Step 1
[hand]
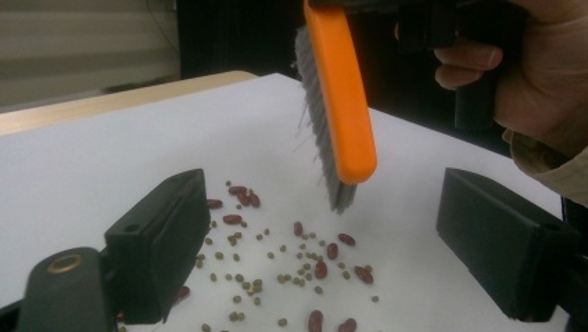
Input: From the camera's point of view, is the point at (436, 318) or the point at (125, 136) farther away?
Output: the point at (125, 136)
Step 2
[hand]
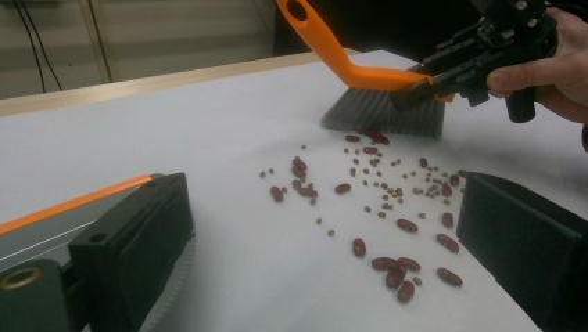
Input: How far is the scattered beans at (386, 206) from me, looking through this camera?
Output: 9.8 in
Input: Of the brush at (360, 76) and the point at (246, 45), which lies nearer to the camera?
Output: the brush at (360, 76)
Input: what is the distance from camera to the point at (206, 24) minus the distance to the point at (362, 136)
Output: 42.9 in
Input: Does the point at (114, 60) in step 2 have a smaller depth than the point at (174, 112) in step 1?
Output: nope
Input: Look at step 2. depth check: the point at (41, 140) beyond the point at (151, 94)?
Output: nope
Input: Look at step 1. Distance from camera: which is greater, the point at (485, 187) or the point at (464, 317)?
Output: the point at (464, 317)
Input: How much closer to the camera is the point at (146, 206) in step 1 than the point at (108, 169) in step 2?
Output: 7.1 in
